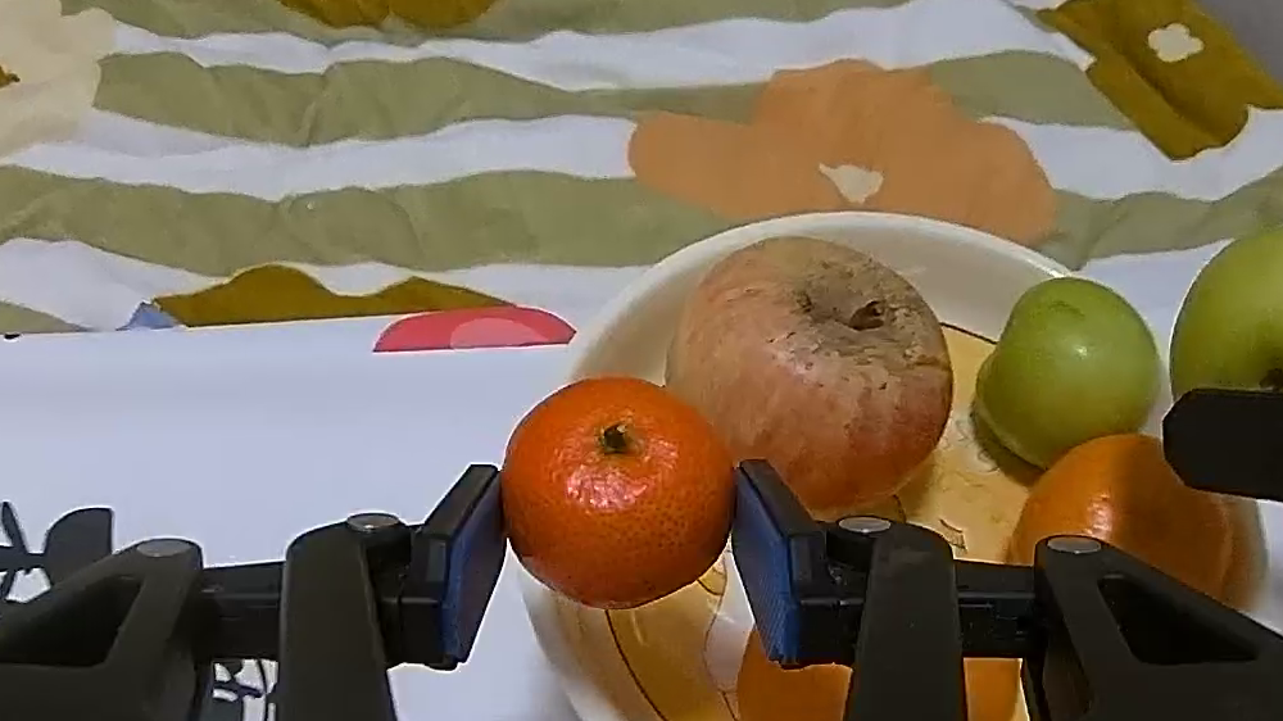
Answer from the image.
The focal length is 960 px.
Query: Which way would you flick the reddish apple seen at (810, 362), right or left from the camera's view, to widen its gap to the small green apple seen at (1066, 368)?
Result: left
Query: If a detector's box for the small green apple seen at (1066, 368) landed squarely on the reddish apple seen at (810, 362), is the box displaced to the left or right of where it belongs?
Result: left
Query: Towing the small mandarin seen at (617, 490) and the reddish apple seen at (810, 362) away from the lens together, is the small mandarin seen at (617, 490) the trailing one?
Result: yes
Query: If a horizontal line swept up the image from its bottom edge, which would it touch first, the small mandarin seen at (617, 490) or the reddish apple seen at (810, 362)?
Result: the small mandarin
